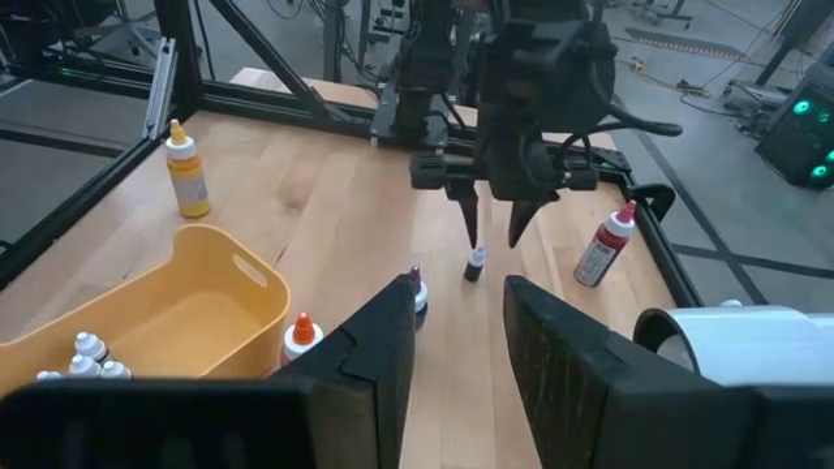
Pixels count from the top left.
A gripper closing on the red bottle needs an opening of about 0.03 m.
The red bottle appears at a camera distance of 0.49 m.
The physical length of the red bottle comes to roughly 0.12 m.
